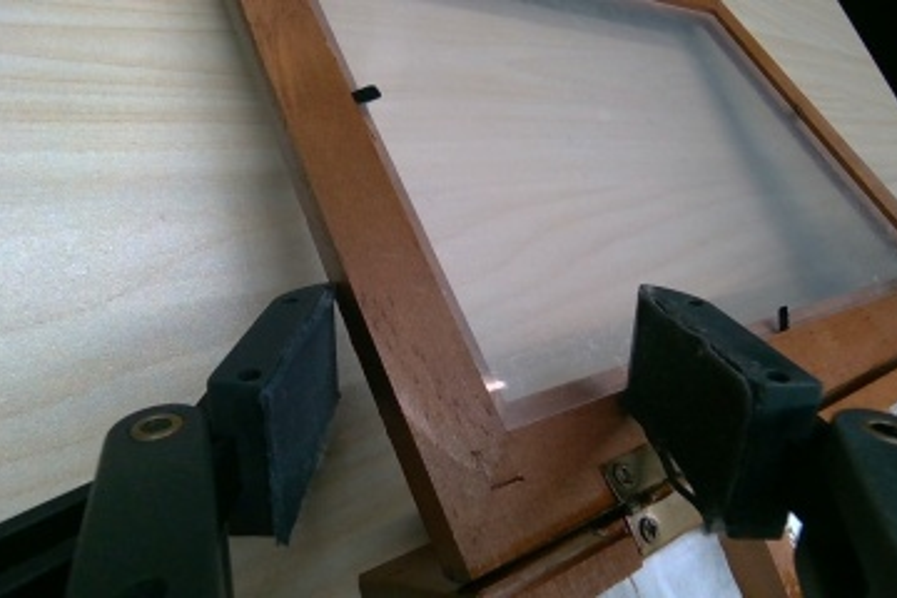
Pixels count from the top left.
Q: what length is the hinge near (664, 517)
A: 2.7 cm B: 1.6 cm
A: B
